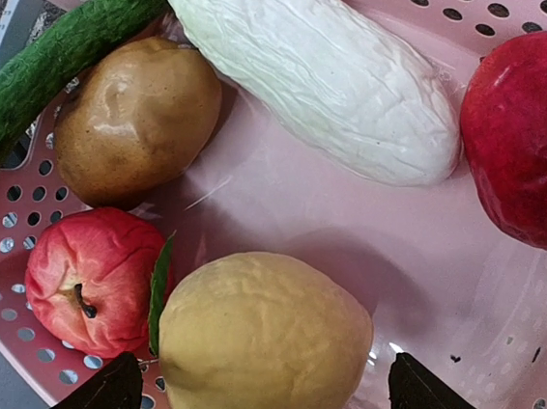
Q: In gripper terms, how much left/right and up/down until the tool tip points at the yellow fruit @ (266, 341)? (in inches)
A: Right 0.0 in; up 0.7 in.
Q: What's the distance from my viewpoint to the yellow fruit @ (266, 341)? (in inches)
A: Approx. 3.3 in.
